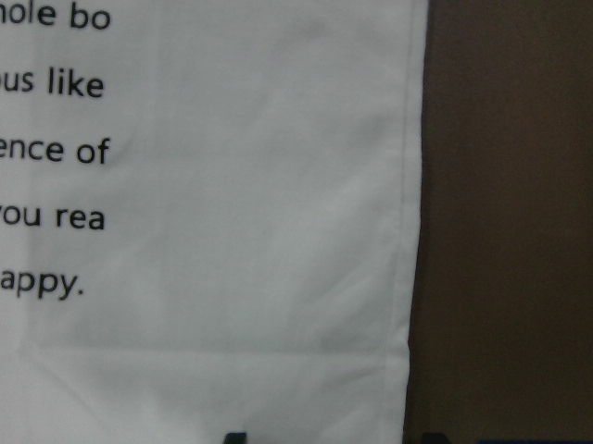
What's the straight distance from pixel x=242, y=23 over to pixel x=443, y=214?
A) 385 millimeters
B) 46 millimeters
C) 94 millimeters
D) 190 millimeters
C) 94 millimeters
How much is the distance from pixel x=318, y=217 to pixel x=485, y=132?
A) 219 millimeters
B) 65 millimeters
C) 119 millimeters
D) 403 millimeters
B) 65 millimeters
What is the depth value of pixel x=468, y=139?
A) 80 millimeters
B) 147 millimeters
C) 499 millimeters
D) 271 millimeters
B) 147 millimeters
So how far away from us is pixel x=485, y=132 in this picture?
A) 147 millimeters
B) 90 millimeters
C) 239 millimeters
A) 147 millimeters
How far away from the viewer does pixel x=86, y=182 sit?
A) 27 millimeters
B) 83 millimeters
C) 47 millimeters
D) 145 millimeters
D) 145 millimeters
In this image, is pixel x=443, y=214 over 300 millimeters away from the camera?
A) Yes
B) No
B) No
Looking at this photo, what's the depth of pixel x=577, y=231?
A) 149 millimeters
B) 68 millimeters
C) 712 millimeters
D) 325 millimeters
A) 149 millimeters
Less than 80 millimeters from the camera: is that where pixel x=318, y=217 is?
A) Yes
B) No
B) No
